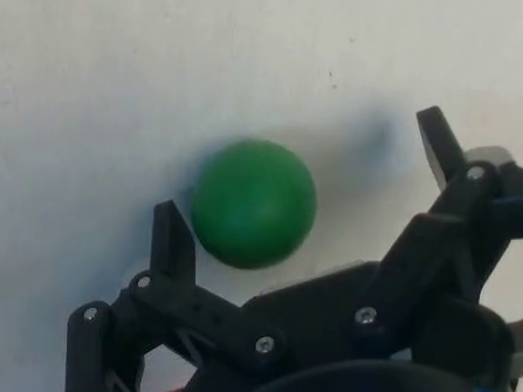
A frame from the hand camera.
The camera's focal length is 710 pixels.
> Any idea how wide the green ball at (254, 197) is in inches?
1.6
